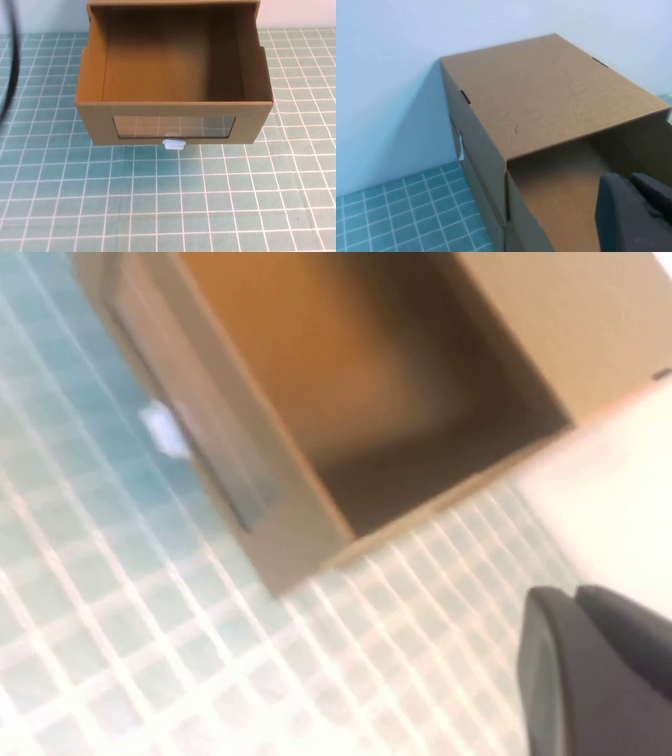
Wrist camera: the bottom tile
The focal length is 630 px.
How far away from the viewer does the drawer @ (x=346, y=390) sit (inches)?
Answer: The drawer @ (x=346, y=390) sits about 21.1 in away.
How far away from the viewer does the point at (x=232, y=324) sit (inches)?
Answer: The point at (x=232, y=324) sits about 20.3 in away.
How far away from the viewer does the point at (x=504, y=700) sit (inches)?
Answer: The point at (x=504, y=700) sits about 25.9 in away.
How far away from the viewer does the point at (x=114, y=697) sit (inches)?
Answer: The point at (x=114, y=697) sits about 18.4 in away.
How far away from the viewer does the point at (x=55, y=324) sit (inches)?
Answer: The point at (x=55, y=324) sits about 23.1 in away.
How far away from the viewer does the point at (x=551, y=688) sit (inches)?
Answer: The point at (x=551, y=688) sits about 3.9 in away.
